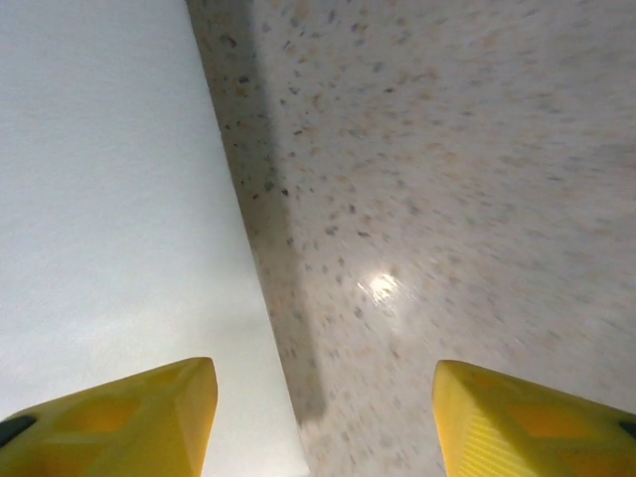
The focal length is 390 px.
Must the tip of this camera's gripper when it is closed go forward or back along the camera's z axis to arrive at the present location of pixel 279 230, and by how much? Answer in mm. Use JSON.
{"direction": "forward", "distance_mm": 34}

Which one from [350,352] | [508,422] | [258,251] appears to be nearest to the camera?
[508,422]

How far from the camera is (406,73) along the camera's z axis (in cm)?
12.5

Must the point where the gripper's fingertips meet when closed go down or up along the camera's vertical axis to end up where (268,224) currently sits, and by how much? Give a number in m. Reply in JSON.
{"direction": "up", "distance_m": 0.039}

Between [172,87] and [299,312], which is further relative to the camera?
[299,312]

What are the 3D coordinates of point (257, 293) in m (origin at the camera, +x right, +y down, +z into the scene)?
(-0.020, 0.019, 0.131)

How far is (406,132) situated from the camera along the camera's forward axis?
0.131 m

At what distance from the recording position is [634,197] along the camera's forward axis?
0.174 m

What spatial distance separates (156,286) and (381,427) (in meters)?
0.112

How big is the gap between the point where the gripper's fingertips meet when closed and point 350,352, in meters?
0.058

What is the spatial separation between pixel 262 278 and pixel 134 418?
68 millimetres

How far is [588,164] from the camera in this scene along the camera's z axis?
16.0 cm

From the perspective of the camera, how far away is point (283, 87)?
0.377 feet

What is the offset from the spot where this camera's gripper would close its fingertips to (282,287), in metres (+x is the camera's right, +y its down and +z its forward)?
(-0.013, -0.017, 0.040)

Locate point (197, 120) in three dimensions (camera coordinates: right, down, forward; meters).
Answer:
(-0.034, -0.033, 0.110)

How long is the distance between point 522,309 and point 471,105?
0.094m

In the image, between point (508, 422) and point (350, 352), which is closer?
point (508, 422)

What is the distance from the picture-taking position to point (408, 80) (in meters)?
0.126

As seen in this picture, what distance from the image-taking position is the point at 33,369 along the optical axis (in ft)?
0.378

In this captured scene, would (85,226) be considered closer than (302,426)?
Yes

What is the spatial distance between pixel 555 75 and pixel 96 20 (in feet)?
0.496

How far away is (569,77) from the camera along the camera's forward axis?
0.145 meters

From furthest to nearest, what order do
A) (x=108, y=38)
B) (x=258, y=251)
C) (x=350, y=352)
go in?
(x=350, y=352)
(x=258, y=251)
(x=108, y=38)

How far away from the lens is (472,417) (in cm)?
7.1

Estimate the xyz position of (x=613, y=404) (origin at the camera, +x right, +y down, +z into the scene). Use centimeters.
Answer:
(16.6, 9.4, 21.5)

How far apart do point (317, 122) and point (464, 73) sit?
2.17 inches

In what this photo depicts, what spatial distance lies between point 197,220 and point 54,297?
46mm
